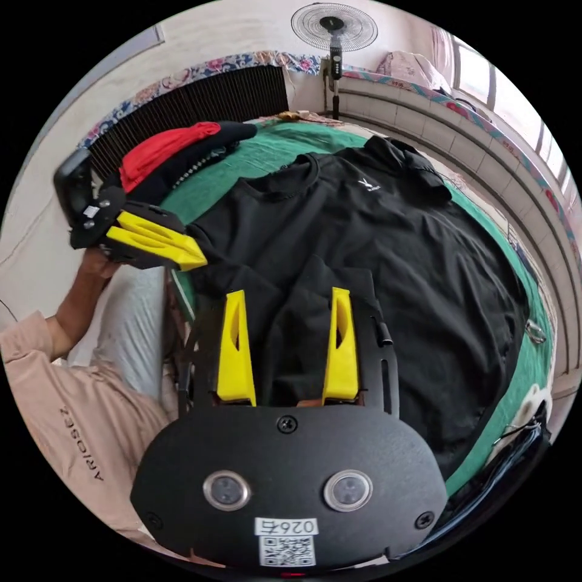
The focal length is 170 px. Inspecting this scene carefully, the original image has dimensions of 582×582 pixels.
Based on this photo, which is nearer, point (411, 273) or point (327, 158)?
point (411, 273)

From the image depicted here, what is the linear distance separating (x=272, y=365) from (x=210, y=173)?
608 mm

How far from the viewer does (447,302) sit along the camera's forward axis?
0.206 meters

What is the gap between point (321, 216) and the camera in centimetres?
29.2

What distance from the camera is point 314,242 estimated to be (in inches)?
10.67

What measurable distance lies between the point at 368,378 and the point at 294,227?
0.275 meters

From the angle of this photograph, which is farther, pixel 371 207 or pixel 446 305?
pixel 371 207

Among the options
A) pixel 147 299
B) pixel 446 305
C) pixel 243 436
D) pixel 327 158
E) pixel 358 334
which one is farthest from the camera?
pixel 327 158

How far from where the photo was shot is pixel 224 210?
314 millimetres

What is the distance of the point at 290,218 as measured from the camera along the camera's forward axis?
0.975ft

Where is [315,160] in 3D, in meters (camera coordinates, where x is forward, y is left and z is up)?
(0.355, -0.057, 0.343)

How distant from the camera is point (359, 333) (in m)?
0.081

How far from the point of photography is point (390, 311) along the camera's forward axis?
216 mm

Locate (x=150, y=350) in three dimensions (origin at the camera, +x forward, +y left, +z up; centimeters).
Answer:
(28.5, 31.5, -12.1)

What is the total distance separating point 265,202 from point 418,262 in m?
0.309

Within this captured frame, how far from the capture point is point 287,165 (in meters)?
0.393

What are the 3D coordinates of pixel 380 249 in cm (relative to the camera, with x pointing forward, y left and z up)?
(25.1, -14.2, 7.5)

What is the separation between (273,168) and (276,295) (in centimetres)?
39.1

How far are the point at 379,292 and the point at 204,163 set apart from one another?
27.44 inches

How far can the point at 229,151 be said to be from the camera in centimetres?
49.0

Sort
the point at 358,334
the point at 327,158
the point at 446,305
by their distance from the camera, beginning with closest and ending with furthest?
the point at 358,334
the point at 446,305
the point at 327,158

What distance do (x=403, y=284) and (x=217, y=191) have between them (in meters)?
0.480
